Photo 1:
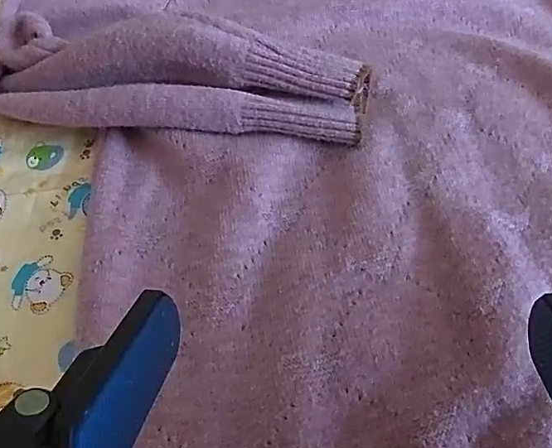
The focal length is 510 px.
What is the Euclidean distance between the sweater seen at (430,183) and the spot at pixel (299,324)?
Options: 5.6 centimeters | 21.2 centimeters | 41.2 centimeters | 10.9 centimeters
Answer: 10.9 centimeters
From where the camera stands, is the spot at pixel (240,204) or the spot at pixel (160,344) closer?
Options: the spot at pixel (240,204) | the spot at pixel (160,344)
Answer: the spot at pixel (160,344)
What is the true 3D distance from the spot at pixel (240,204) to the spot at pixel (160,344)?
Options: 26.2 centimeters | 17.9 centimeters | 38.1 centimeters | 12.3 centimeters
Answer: 17.9 centimeters
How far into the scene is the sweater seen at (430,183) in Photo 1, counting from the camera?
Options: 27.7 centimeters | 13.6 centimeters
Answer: 27.7 centimeters
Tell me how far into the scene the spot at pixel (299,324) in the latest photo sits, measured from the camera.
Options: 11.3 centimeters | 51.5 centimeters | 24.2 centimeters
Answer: 24.2 centimeters
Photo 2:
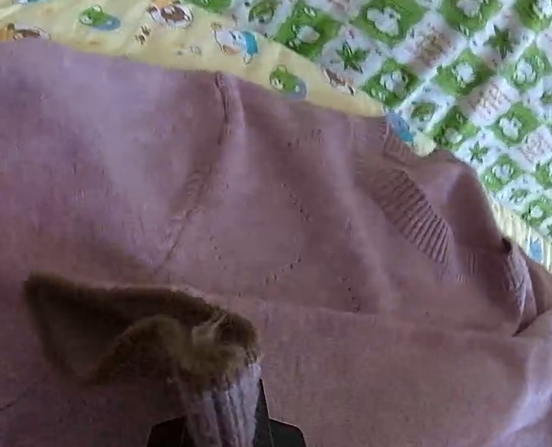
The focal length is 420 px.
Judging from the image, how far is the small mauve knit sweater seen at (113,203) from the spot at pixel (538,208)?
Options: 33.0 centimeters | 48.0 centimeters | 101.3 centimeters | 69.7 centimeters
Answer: 48.0 centimeters
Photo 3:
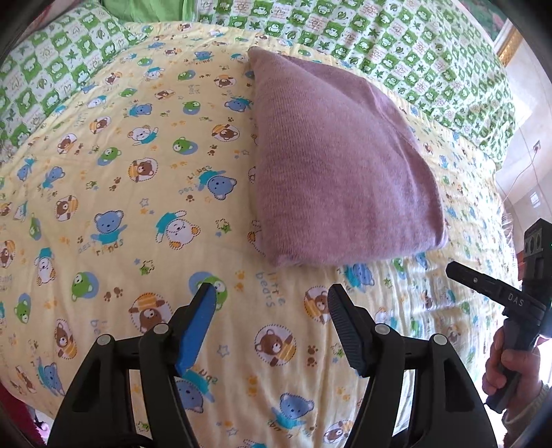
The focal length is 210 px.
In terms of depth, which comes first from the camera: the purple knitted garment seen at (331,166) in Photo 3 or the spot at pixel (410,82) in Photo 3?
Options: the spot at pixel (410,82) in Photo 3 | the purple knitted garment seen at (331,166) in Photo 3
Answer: the purple knitted garment seen at (331,166) in Photo 3
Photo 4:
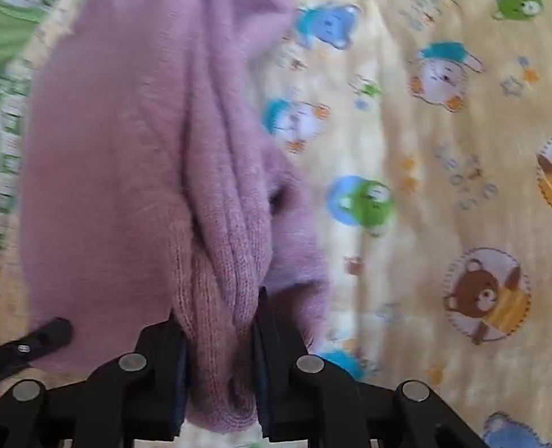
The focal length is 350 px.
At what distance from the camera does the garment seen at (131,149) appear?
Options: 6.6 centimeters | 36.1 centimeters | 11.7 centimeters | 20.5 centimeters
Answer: 11.7 centimeters
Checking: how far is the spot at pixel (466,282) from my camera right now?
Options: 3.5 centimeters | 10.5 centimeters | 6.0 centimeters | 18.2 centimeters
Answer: 10.5 centimeters
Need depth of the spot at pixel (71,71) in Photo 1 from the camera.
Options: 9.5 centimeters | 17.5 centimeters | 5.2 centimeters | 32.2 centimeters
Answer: 32.2 centimeters
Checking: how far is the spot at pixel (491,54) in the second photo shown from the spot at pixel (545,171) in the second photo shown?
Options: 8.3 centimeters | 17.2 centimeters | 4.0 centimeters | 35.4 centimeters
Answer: 17.2 centimeters
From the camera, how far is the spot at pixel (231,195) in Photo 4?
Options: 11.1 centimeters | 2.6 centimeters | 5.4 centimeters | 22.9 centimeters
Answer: 11.1 centimeters
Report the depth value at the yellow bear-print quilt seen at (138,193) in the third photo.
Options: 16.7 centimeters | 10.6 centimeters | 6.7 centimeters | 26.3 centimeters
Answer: 16.7 centimeters
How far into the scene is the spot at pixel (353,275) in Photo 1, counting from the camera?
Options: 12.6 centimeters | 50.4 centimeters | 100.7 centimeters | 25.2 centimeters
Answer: 25.2 centimeters
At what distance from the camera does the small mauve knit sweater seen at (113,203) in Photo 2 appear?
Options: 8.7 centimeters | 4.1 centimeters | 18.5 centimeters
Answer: 18.5 centimeters
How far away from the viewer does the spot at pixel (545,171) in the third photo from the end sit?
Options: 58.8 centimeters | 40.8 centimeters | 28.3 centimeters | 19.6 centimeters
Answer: 40.8 centimeters
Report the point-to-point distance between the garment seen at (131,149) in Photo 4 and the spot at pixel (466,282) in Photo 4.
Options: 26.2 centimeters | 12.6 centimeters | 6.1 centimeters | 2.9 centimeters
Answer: 12.6 centimeters
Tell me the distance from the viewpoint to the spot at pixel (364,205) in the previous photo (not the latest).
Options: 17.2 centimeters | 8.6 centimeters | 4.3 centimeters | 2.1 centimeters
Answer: 17.2 centimeters
